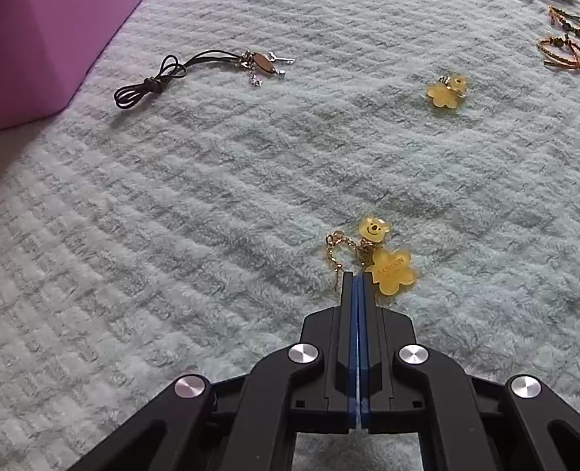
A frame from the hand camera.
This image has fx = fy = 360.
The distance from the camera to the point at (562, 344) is 117 mm.
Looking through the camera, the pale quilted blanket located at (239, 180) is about 172 mm away.
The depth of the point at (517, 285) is 133 mm.
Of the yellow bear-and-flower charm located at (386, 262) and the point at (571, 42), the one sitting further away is the point at (571, 42).
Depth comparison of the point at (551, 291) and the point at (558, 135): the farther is the point at (558, 135).
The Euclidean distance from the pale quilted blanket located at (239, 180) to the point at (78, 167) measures 108 mm.
